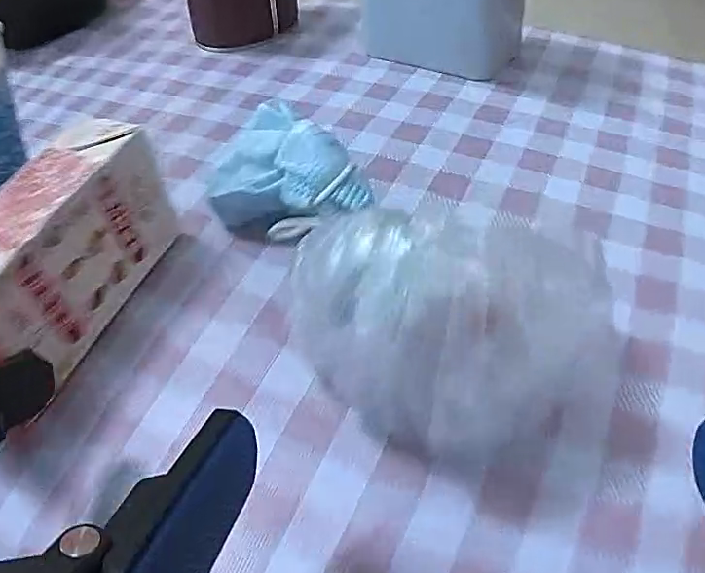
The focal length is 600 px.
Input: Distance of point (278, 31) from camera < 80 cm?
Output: yes
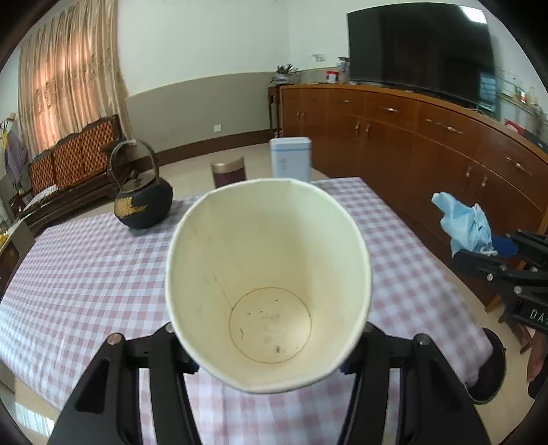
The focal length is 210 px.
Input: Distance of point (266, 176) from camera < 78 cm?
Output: no
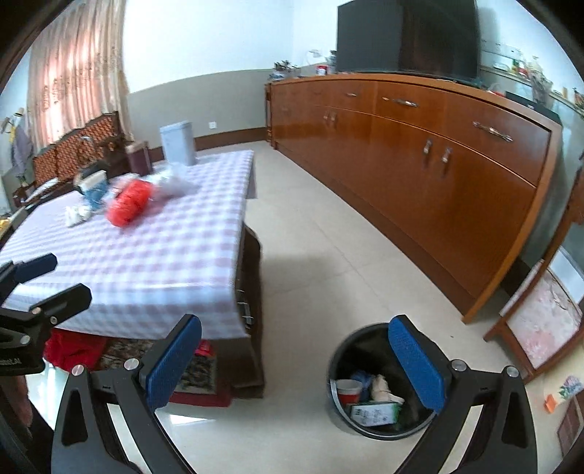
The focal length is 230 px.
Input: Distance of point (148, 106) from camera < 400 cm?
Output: yes
